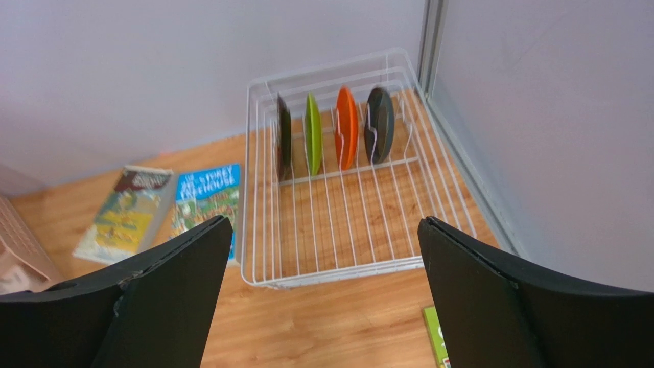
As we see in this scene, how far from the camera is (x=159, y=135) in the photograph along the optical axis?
682mm

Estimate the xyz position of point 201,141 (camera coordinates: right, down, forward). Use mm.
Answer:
(-266, -91, 720)

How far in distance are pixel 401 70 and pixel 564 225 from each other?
41.1cm

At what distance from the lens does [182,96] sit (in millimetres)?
624

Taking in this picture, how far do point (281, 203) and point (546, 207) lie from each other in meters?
0.421

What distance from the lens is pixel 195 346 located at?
111 mm

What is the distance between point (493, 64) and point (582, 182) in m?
0.214

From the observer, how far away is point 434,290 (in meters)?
0.125

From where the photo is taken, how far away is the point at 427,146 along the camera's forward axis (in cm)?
63.7

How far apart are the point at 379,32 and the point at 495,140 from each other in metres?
0.287

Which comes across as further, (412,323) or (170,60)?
(170,60)

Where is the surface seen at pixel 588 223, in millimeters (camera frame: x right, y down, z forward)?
(315, 48, 386)

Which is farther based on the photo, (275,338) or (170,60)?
(170,60)

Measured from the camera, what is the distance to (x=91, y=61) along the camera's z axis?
53.3cm

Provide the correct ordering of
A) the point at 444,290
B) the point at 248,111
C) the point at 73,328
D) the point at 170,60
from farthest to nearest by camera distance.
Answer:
the point at 248,111 → the point at 170,60 → the point at 444,290 → the point at 73,328

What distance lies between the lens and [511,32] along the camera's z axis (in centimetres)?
43.7

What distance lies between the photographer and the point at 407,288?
0.508m

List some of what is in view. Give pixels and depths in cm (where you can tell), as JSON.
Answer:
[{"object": "grey plate", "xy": [379, 115], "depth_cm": 55.8}, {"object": "orange plate", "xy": [346, 128], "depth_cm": 54.1}, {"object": "rack", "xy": [330, 277]}]
